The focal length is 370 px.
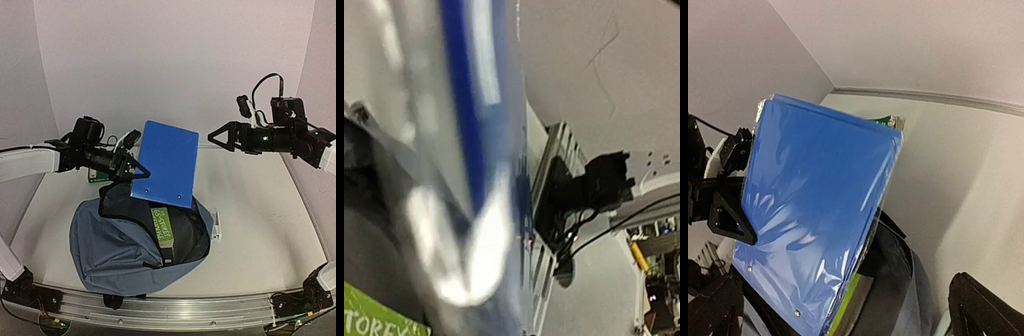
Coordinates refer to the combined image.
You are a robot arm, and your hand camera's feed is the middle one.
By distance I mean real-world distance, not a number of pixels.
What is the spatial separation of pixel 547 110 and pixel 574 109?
0.058m

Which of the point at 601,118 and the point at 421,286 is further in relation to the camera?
the point at 601,118

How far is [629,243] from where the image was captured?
3.317 feet

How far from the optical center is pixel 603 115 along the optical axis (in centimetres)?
74.9

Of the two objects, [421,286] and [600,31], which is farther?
[600,31]

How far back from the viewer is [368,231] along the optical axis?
0.301m

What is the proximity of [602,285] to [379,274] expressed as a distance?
1.914 feet

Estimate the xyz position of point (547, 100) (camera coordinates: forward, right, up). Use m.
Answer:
(0.758, 0.072, 0.140)

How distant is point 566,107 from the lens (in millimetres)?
758

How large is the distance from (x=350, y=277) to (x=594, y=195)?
0.410 metres

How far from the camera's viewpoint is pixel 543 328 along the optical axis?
0.528m

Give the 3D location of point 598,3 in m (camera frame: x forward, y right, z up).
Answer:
(0.611, 0.154, 0.296)

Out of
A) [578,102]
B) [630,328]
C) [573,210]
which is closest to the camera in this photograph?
[573,210]

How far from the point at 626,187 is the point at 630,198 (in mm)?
21

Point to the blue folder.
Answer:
[469, 120]

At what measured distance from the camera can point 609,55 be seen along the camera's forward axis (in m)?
0.666

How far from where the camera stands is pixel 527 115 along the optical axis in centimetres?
71.2

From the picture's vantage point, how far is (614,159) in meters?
0.598
